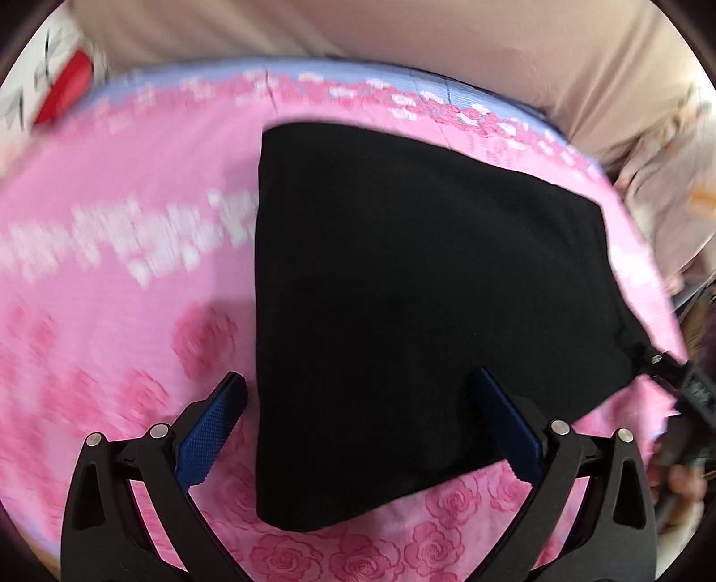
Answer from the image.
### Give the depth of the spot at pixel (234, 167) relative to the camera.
19 centimetres.

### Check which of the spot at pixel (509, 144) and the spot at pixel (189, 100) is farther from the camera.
The spot at pixel (509, 144).

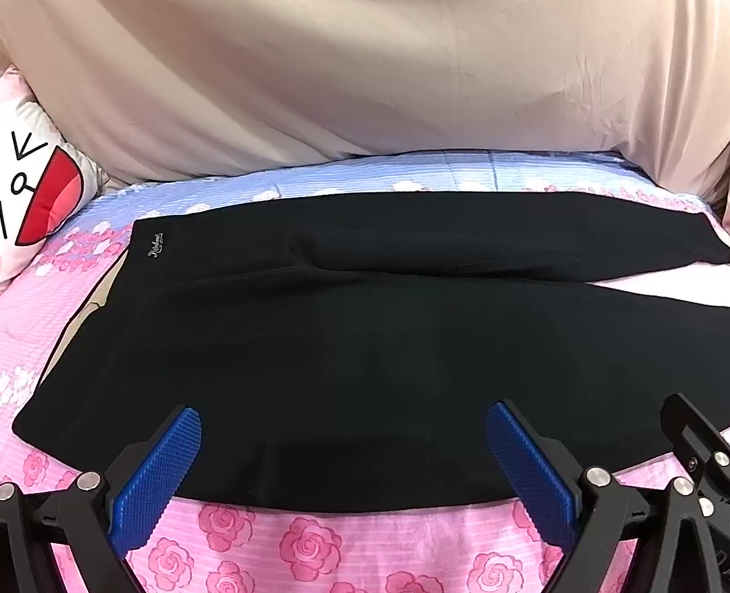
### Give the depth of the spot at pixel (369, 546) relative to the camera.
16 centimetres.

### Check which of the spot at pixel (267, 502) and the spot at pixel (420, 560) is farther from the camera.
The spot at pixel (267, 502).

